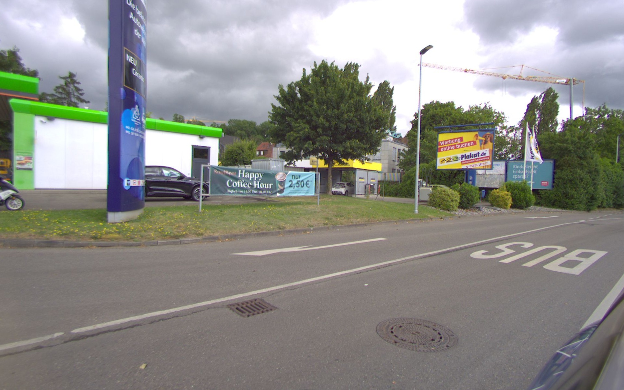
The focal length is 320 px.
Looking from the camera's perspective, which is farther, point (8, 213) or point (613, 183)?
point (613, 183)

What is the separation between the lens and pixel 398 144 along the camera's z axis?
47.5m

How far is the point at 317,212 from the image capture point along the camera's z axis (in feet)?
40.9

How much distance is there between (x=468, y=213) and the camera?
61.5 feet

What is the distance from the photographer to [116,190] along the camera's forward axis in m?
8.55

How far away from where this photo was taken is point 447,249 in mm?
8447

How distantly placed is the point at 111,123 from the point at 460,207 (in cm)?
1876

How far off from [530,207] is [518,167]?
8.51m

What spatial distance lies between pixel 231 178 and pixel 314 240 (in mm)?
4291

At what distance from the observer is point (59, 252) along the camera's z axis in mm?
6314

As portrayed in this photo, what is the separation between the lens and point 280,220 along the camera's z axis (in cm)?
1072

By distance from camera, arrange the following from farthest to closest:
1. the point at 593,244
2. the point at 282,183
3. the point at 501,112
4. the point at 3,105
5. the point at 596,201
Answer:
1. the point at 501,112
2. the point at 596,201
3. the point at 3,105
4. the point at 282,183
5. the point at 593,244

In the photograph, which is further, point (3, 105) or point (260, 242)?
point (3, 105)

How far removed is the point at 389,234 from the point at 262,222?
4137 millimetres

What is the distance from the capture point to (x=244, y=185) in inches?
471

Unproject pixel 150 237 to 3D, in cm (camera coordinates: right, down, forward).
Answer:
(-378, 106, 776)

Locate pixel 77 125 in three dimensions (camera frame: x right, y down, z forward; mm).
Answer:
(-12118, -3319, 16955)

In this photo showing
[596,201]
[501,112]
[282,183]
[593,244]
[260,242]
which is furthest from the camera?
[501,112]

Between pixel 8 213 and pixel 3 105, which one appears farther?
pixel 3 105

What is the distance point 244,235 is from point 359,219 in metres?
5.24

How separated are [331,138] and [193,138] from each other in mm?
8899

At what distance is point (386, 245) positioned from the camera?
28.4 feet

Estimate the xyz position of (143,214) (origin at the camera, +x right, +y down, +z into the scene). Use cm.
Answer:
(-502, 67, 985)
